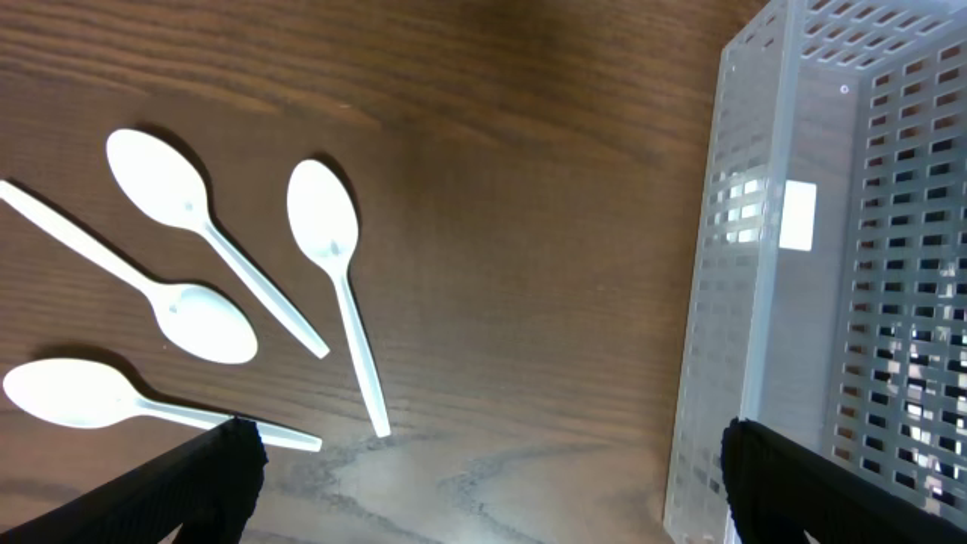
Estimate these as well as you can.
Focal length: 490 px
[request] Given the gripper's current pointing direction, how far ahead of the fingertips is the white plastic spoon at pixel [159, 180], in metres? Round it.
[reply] 0.20
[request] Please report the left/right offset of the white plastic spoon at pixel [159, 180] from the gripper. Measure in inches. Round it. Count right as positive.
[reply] -7
